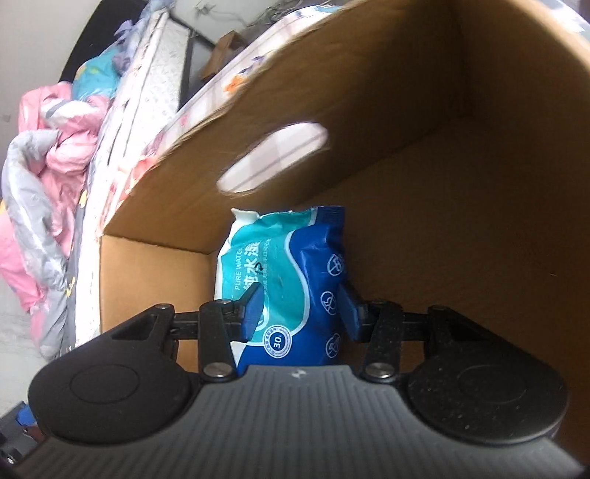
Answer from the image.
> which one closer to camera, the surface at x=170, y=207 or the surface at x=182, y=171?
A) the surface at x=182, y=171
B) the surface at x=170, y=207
A)
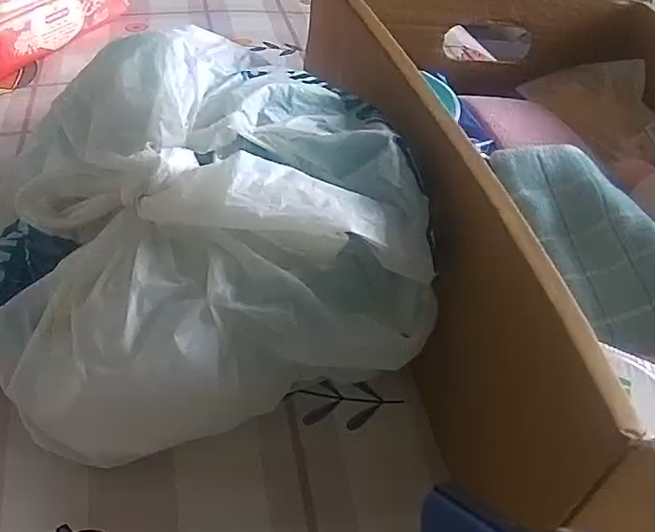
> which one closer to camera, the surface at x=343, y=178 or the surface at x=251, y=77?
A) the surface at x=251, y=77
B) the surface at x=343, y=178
B)
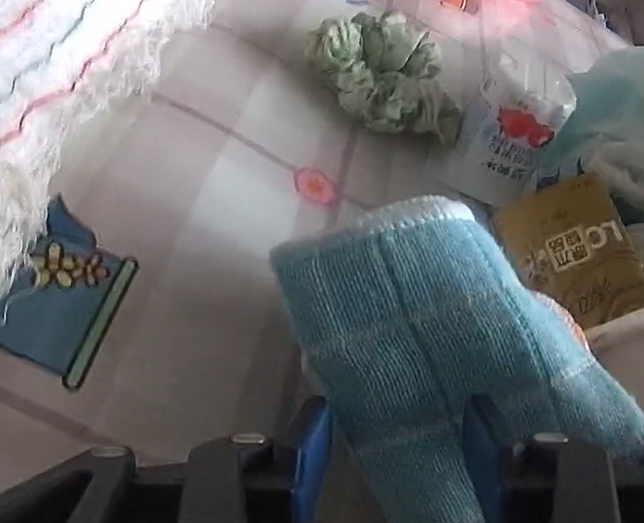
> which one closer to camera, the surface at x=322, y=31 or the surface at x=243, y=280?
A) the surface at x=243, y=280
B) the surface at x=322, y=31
A)
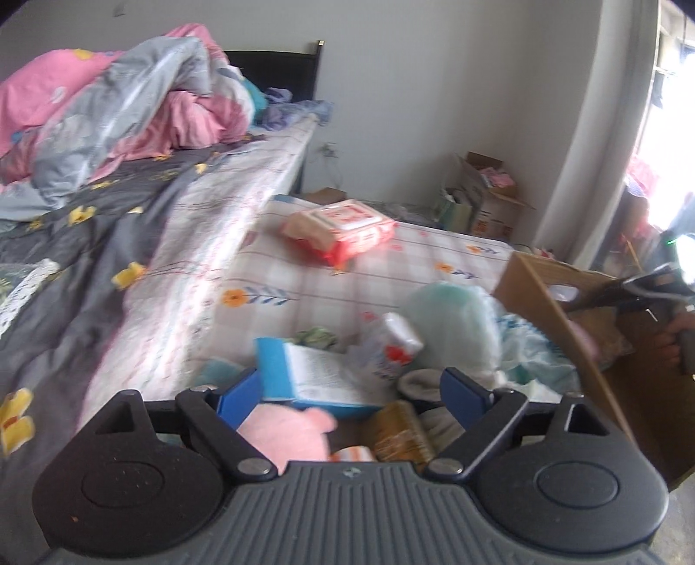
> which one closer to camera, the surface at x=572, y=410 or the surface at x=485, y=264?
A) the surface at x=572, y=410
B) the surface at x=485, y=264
A)
